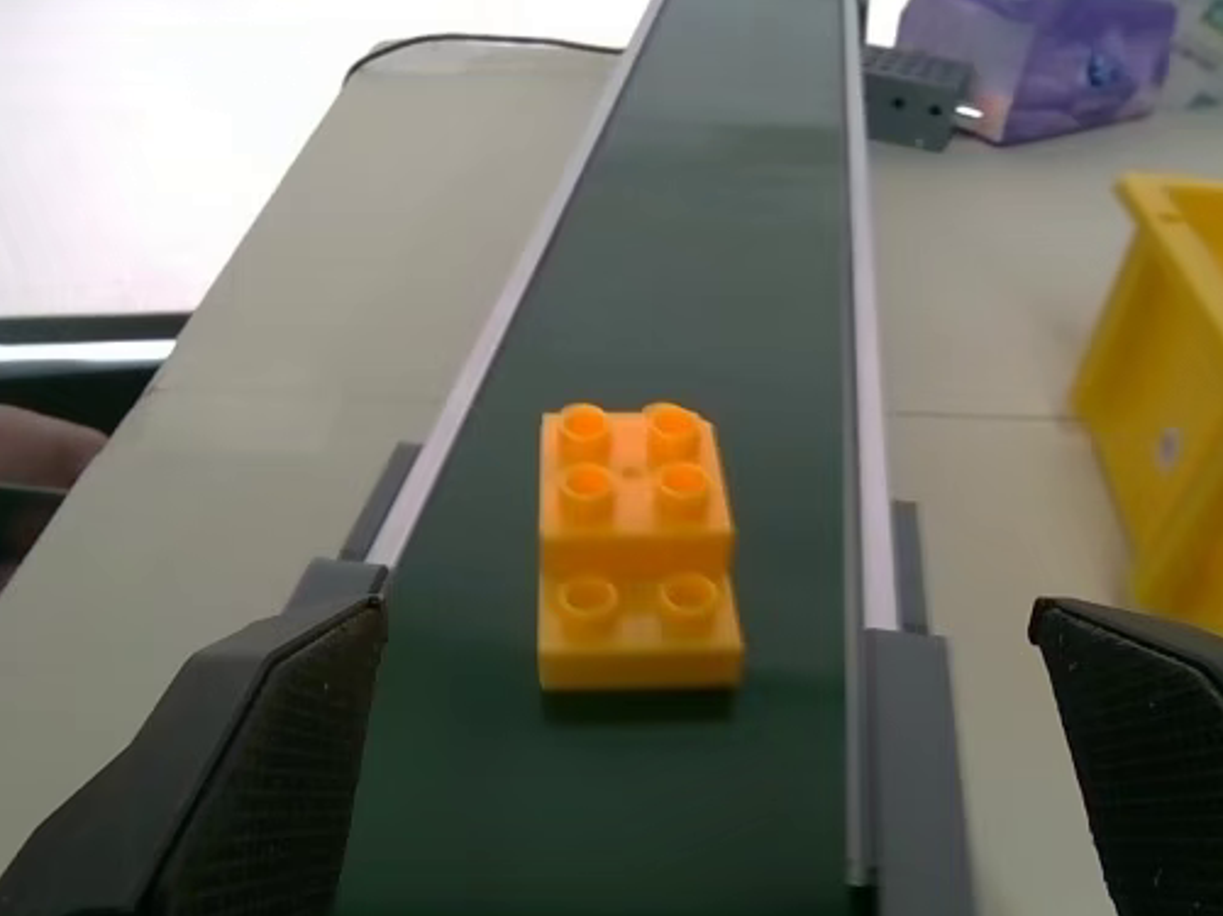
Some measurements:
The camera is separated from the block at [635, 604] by 15.2 cm.
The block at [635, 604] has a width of 3.0 cm.
